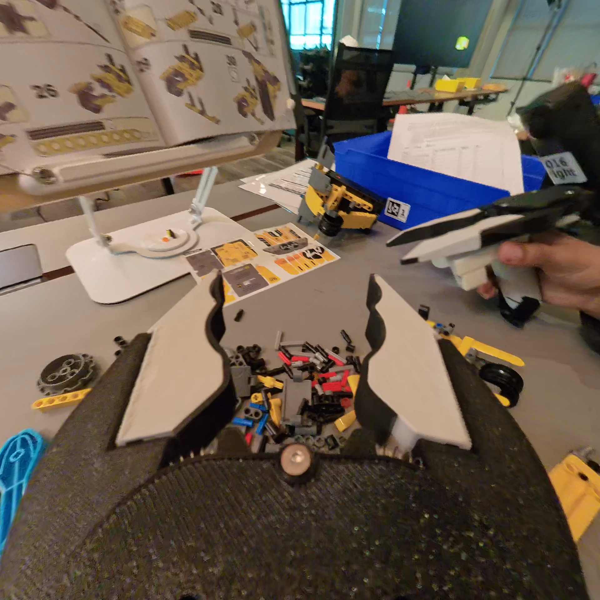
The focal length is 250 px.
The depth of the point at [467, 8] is 364 cm.
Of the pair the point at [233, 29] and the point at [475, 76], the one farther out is the point at [475, 76].
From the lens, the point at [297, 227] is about 43 cm away.
